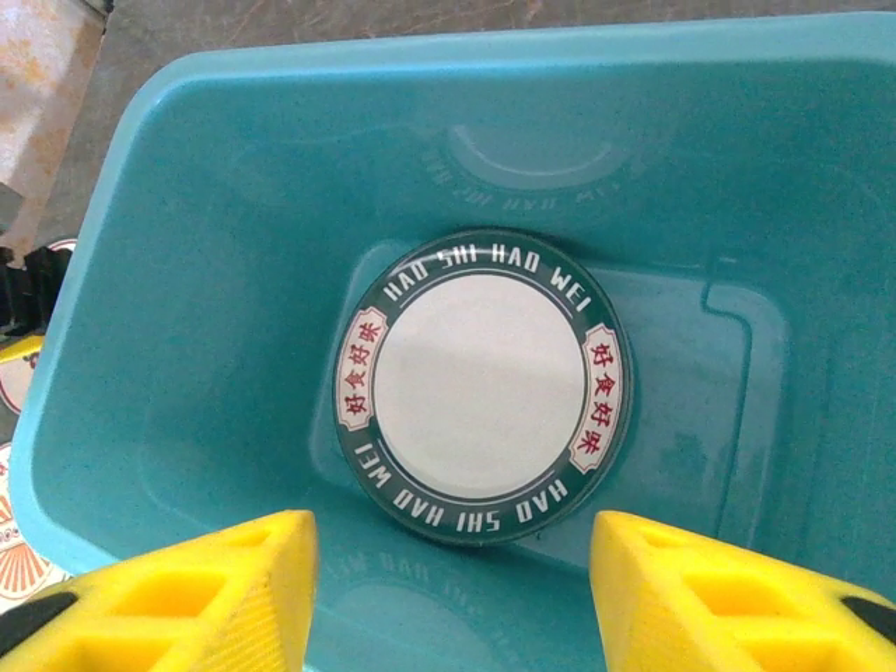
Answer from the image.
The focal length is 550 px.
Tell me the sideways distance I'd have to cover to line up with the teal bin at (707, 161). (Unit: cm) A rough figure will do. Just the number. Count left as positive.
-9
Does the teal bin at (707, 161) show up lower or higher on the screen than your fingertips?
higher
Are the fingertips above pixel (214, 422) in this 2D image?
no
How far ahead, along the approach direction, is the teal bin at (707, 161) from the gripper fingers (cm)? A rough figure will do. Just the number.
14
